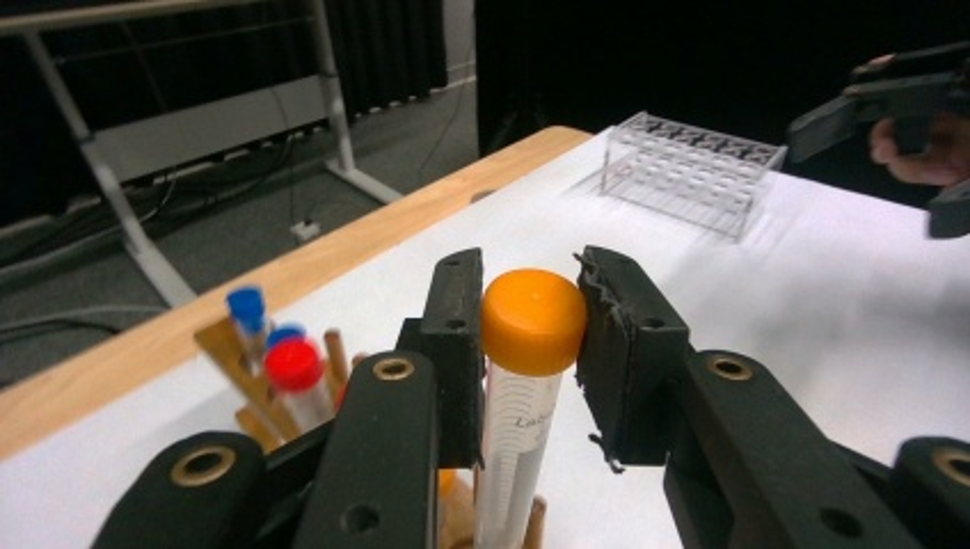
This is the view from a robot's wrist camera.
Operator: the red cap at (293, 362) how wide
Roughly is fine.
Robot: The span of the red cap at (293, 362) from edge to edge is 2 centimetres.
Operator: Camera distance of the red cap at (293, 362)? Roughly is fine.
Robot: The red cap at (293, 362) has a depth from the camera of 19 centimetres.
